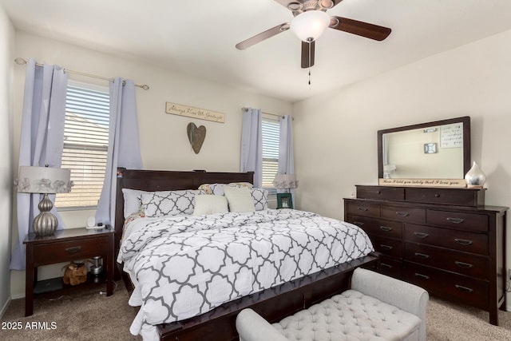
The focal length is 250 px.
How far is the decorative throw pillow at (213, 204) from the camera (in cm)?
271.1
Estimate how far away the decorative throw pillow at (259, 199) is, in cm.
327.5
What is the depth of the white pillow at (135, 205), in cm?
276.0
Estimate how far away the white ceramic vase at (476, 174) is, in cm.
237.1
